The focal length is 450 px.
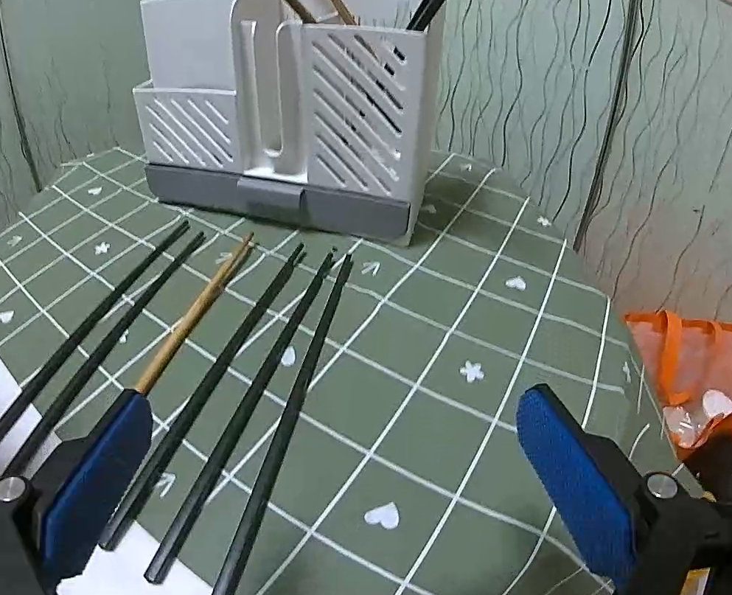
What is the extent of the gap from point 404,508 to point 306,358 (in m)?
0.10

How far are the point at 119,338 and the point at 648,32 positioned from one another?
27.31 inches

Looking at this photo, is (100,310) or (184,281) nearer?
(100,310)

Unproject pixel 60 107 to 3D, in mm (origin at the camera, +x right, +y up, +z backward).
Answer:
(-594, 367, -681)

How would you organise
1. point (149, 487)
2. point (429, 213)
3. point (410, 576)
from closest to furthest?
point (410, 576) → point (149, 487) → point (429, 213)

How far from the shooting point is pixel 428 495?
0.20 m

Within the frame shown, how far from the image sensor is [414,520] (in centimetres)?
19.2

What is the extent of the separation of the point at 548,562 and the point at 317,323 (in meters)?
0.19

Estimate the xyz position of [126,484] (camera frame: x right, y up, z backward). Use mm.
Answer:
(-54, -44, -88)

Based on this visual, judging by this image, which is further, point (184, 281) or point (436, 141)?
point (436, 141)

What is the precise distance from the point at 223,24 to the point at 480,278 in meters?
0.27

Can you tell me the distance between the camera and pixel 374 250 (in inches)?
13.45

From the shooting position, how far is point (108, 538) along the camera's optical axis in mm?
166

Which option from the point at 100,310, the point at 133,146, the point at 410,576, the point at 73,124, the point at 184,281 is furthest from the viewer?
the point at 73,124

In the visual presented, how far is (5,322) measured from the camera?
0.26 meters

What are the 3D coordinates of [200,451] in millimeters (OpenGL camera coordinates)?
(-83, -79, -210)

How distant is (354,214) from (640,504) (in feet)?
0.96

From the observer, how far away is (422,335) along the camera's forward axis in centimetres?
28.0

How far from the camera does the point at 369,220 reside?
1.106 ft

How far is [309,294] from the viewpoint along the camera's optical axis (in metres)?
0.29

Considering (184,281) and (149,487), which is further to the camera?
(184,281)

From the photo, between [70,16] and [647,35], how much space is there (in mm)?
979

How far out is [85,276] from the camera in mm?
300
